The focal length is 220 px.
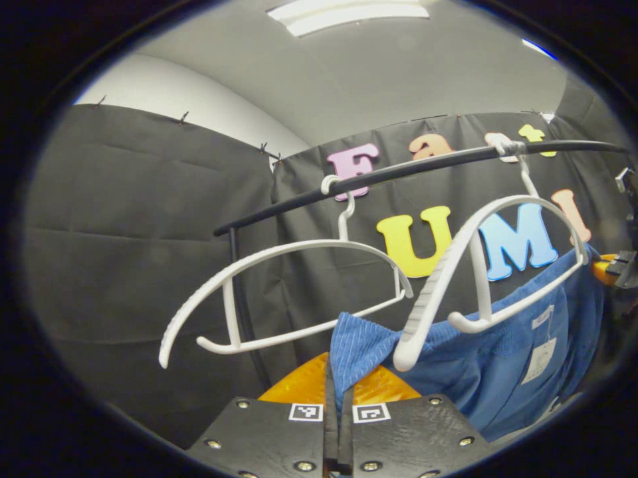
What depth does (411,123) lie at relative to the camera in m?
0.974

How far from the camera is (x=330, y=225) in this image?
1033 mm

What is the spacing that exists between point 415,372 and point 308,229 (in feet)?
3.202

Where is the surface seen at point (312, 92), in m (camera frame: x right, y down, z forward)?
(-0.120, -1.823, 1.810)

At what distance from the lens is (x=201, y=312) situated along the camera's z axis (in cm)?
68.4

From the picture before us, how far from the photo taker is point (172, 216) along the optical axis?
69.8cm

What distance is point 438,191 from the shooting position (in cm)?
83.5

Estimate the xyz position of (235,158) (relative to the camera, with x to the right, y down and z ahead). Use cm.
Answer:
(-48.9, -52.6, 108.2)

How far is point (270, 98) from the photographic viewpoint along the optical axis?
184.6 centimetres

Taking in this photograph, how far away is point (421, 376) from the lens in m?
0.123

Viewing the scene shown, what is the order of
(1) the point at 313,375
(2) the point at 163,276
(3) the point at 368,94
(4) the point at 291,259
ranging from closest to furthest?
(1) the point at 313,375 < (2) the point at 163,276 < (4) the point at 291,259 < (3) the point at 368,94

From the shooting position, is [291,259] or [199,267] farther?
[291,259]

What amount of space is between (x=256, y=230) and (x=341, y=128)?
2237mm

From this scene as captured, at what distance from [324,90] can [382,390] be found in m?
2.577

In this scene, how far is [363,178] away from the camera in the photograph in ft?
0.823

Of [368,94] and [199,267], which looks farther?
[368,94]

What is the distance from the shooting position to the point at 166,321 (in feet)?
1.792

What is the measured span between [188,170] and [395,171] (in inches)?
37.27

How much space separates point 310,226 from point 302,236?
0.241 ft

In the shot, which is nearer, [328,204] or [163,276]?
[163,276]

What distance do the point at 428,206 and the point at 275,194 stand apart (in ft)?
2.786

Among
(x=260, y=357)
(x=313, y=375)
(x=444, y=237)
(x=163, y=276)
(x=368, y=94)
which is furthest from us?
(x=368, y=94)

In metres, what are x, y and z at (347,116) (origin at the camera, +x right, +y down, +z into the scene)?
(0.324, -1.737, 2.225)
